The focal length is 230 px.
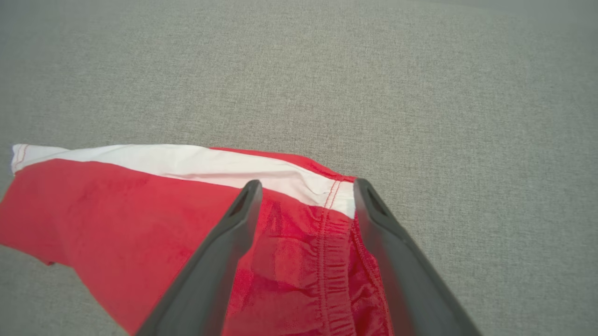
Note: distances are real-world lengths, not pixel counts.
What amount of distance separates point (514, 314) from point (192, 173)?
26.3 cm

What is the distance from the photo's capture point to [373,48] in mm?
234

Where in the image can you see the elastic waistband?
(327, 262)

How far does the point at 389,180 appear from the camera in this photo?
0.622 feet

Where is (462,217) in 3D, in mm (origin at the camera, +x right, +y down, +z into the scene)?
(131, 40, 181)

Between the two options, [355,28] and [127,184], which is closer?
[127,184]

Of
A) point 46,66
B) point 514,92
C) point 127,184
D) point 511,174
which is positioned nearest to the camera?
point 127,184

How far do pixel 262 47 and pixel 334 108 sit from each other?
102 mm

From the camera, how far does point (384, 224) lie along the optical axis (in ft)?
0.266

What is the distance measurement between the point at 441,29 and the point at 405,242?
27.4 centimetres

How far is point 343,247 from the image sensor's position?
136 mm

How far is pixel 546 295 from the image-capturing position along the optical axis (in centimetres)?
16.7

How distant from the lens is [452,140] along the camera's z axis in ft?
0.656

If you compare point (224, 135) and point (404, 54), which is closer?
point (224, 135)

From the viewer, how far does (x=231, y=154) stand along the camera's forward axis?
172 millimetres

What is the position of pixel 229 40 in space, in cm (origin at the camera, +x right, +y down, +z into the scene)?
(-7.3, -13.4, 24.0)

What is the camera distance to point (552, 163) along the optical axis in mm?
194

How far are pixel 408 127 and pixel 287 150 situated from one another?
0.357ft
